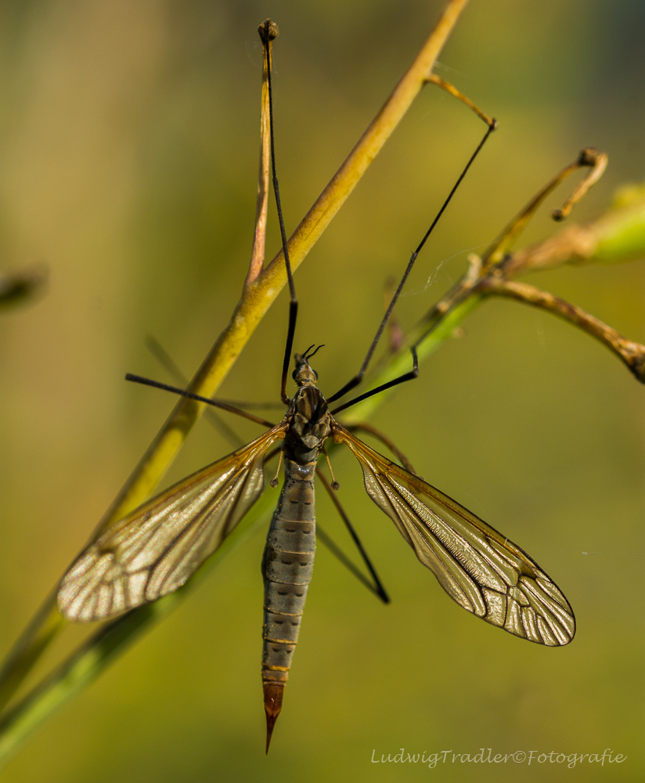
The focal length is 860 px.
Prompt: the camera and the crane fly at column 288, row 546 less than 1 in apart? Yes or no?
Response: no

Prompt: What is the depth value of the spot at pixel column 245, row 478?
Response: 2.0 in

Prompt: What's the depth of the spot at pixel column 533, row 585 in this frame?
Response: 2.0 in

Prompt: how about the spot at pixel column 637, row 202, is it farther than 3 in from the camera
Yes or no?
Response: no

